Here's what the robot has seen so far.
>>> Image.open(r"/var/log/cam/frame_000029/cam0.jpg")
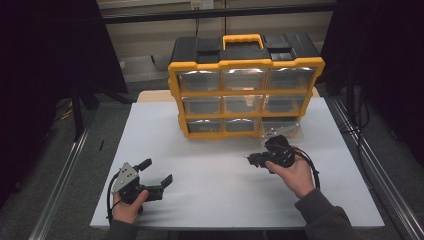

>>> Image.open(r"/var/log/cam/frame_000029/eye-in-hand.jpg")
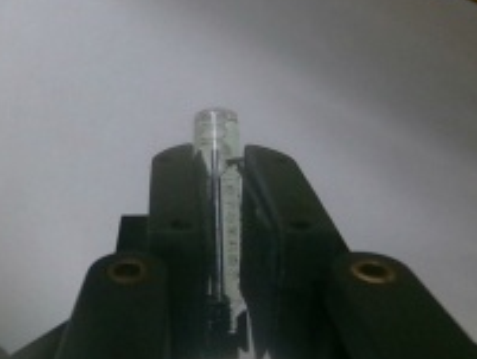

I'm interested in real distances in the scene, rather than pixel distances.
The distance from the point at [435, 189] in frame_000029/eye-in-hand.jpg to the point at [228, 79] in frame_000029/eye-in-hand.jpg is 8.6 centimetres.
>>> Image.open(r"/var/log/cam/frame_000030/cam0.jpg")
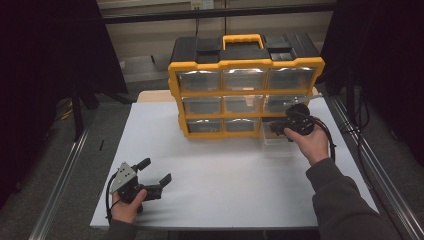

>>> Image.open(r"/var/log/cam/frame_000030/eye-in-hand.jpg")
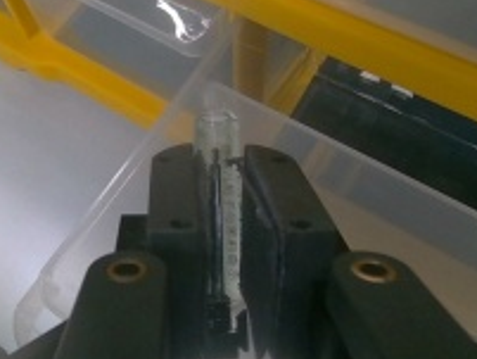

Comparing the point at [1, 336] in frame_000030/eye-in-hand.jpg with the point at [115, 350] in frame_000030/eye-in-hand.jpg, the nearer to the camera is the point at [115, 350] in frame_000030/eye-in-hand.jpg.
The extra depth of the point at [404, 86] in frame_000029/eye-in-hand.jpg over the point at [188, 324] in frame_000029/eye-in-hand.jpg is 12.1 centimetres.
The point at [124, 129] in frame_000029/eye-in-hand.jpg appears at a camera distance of 20.7 centimetres.
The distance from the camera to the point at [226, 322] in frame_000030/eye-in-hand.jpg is 8.4 centimetres.
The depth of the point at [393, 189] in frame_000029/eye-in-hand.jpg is 18.5 centimetres.
